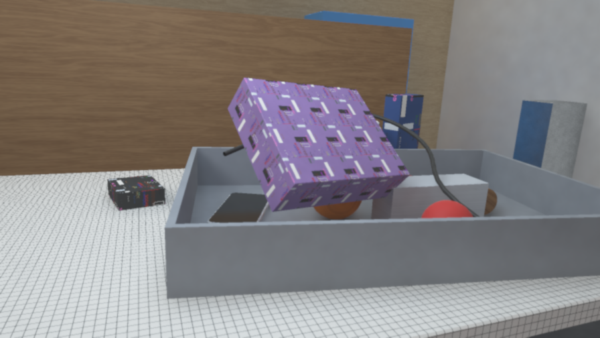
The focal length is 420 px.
For the surface at (225, 102) and the surface at (416, 189), how much farther from the camera is the first? Answer: It's 61.0 cm deeper.
Between the surface at (33, 323) and the box near (136, 192), how much farther out is the latter? Answer: The box near (136, 192) is 28.8 cm farther back.
Is distance camera to the phone near (241, 208) smaller than 30 cm? Yes or no? Answer: No.
Give me the range from the camera to the surface at (128, 152). Answer: 115.2 cm.
Given the surface at (5, 223) and the surface at (444, 332), return the one closer to the camera. Answer: The nearer one is the surface at (444, 332).
